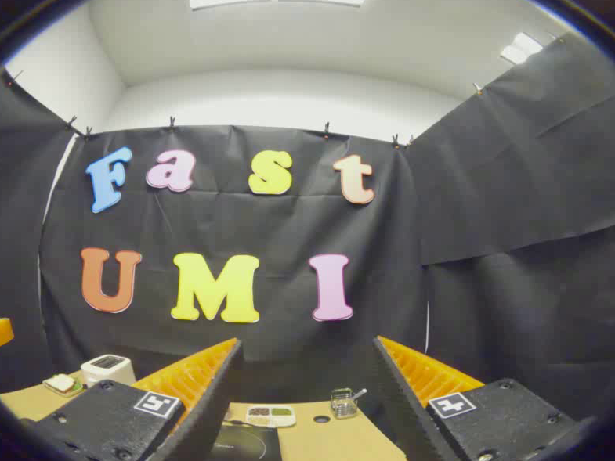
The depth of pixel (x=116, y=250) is 86.3 centimeters.
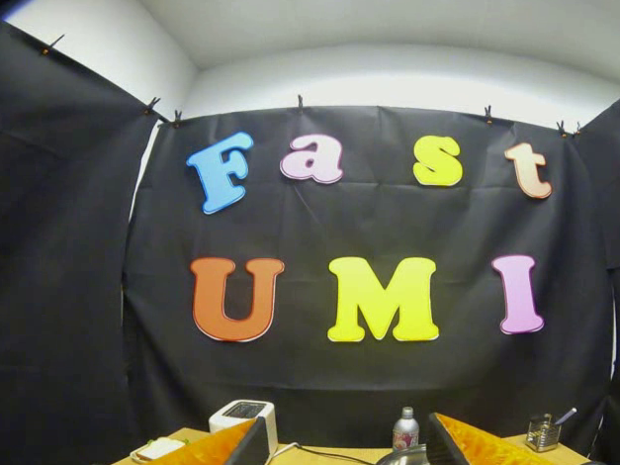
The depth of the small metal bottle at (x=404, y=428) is 55.3 centimeters.
